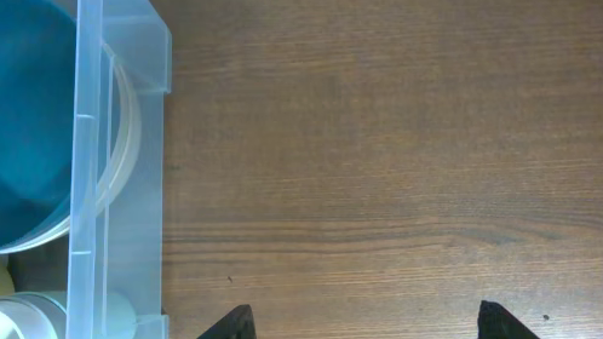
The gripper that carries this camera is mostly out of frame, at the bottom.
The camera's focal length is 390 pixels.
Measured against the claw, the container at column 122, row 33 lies left.
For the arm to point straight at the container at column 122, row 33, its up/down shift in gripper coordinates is 2 in up.
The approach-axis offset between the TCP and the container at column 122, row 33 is 9 in.
